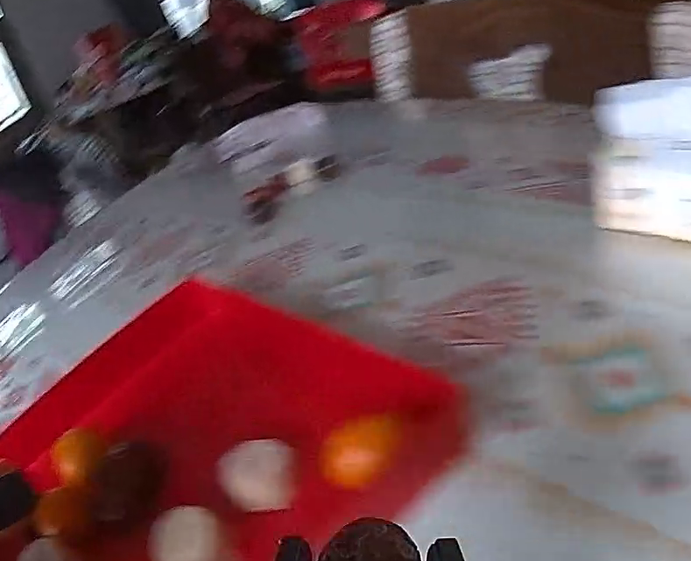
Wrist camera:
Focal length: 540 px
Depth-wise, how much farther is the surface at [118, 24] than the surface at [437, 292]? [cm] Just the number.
432.2
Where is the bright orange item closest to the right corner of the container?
The bright orange item is in the red tray.
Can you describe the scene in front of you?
I see a blurry view of a table with a light, patterned cover and several small rounded items in a container on it. There are a few other things further back on the table, including a pale boxy object on the right. Behind the table is a brown wooden surface and a cluttered, darker area.
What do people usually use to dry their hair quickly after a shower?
A hair dryer
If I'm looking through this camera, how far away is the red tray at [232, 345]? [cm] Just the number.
33.9
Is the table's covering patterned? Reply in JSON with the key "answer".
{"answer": "yes"}
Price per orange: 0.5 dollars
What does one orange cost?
One orange costs 0.5 dollars.
